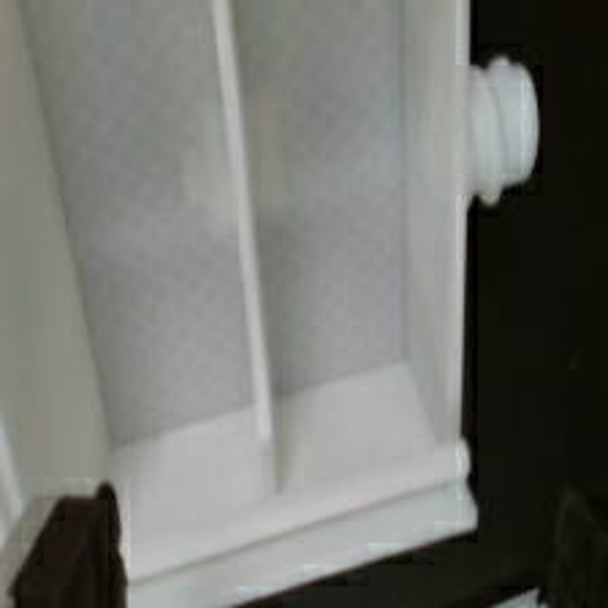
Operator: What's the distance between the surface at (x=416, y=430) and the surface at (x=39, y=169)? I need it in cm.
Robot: 13.6 centimetres.
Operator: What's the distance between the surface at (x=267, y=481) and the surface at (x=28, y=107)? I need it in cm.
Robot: 9.9 centimetres.
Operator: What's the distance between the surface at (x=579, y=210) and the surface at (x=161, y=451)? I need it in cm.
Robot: 18.0 centimetres.
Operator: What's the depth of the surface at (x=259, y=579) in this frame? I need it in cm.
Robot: 12.8 centimetres.
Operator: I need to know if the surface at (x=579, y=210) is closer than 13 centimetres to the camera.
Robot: No.
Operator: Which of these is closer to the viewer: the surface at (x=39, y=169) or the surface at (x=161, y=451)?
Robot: The surface at (x=39, y=169).
